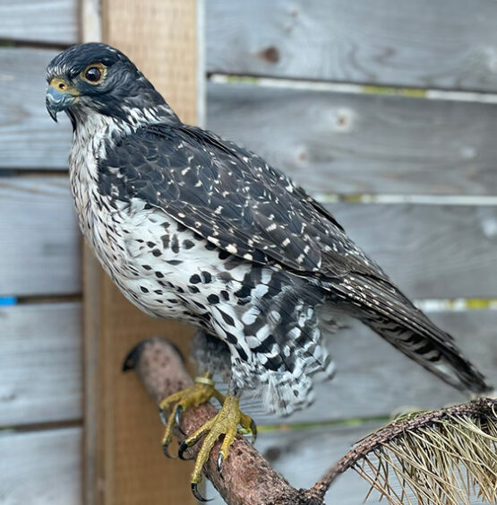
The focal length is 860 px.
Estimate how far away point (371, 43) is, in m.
0.980
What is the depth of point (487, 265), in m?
1.051
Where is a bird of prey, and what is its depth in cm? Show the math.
Position in the image: (222, 248)
Edges: (47, 75), (484, 391)
Apparent span = sqrt((484 - 47)^2 + (391 - 75)^2) = 539 px
Real span: about 46.0 cm
Depth = focal length * real span / apparent span = 860 * 46.0 / 539 = 73.4 cm
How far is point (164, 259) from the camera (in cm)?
70.2
